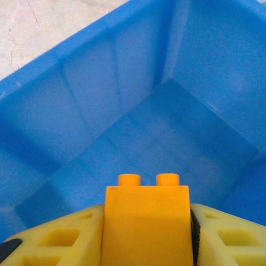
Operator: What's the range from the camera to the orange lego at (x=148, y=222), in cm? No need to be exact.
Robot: 8cm
